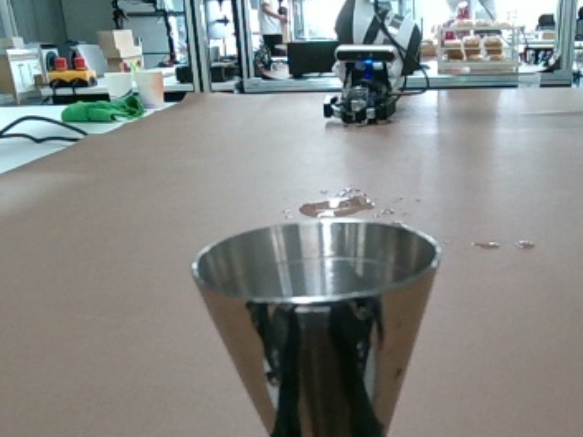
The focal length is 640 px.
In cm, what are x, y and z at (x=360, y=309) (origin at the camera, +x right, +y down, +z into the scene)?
(1.1, 1.5, 10.3)

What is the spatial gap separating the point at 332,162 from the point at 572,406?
1.941 feet

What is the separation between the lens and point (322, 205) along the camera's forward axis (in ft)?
2.063

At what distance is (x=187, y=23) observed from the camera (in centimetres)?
175.2

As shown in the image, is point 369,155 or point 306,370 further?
point 369,155

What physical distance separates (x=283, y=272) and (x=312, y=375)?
0.036m

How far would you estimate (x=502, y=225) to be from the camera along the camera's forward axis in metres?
0.529

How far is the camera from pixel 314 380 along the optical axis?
0.352ft

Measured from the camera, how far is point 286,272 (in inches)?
5.49

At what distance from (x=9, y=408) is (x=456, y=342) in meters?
0.220

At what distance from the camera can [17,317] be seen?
408mm

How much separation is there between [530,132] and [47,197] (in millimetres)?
703

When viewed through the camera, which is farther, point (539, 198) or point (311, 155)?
point (311, 155)

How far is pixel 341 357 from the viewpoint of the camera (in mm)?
105

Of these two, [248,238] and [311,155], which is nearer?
[248,238]

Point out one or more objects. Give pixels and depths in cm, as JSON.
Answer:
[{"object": "steel double-cone jigger", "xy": [319, 319], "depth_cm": 10.2}]

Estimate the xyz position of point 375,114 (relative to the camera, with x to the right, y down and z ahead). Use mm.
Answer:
(156, -188, 1181)

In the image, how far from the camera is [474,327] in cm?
34.7
